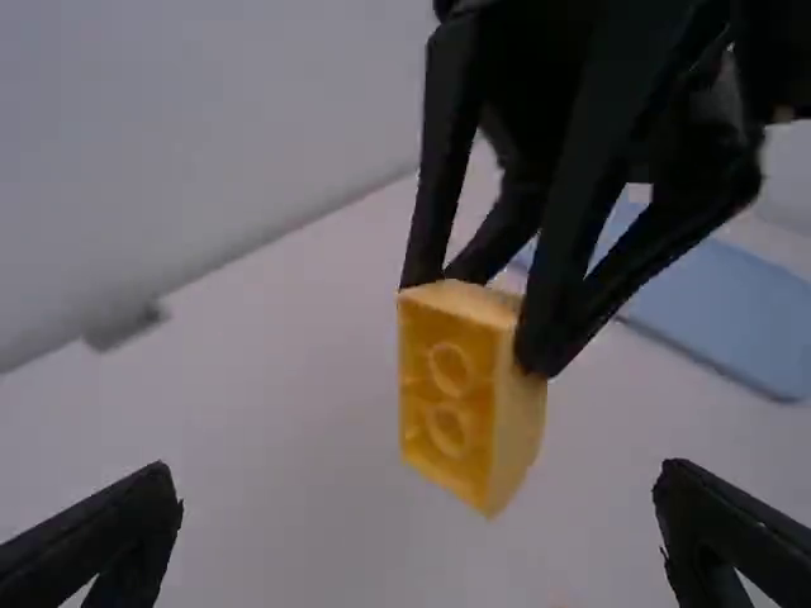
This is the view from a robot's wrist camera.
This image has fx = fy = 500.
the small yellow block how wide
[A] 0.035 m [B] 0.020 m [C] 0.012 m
A
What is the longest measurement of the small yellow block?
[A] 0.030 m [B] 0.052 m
B
